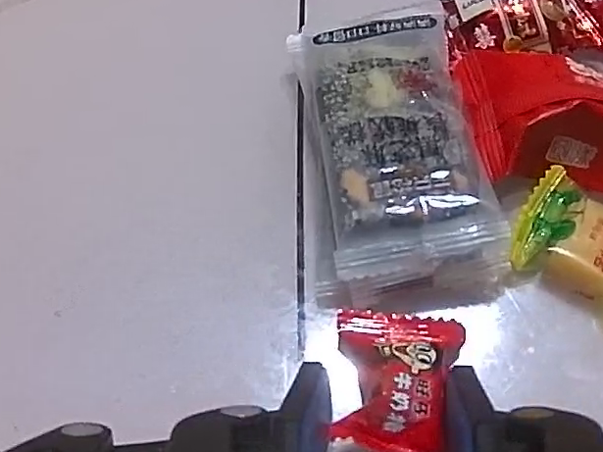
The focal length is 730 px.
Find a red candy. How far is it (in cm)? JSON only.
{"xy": [400, 358], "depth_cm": 15.2}
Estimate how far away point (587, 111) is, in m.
0.19
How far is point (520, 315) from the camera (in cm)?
18.9
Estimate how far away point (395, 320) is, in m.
0.16
